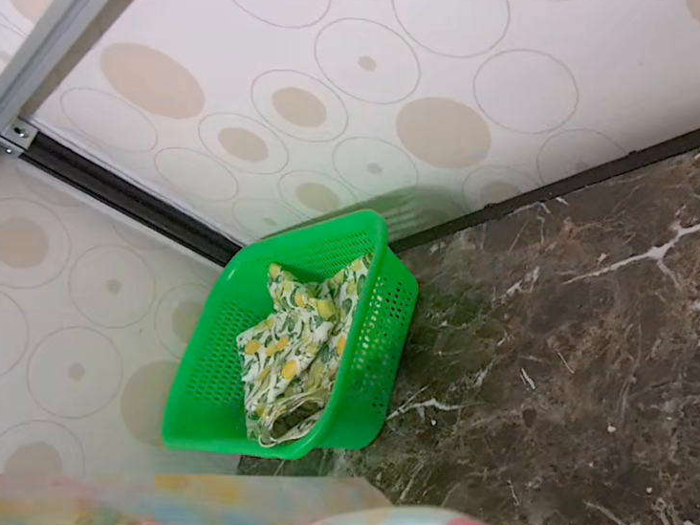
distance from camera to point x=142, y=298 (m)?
Around 0.95 m.
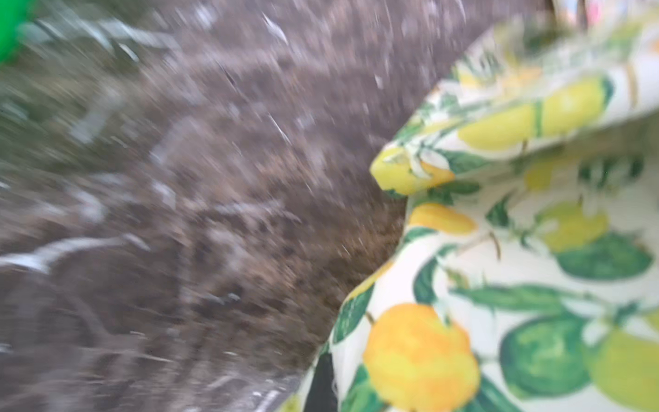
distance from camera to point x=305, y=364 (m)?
Around 0.21 m.
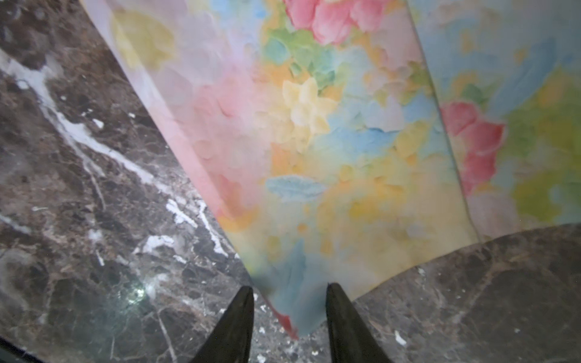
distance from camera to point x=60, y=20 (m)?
Around 0.10 m.
